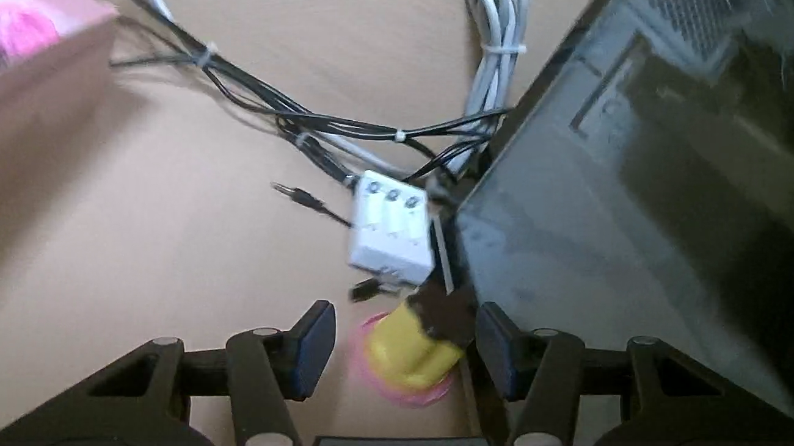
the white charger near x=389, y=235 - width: 51 mm
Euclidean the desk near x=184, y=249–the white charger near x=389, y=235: 121 mm
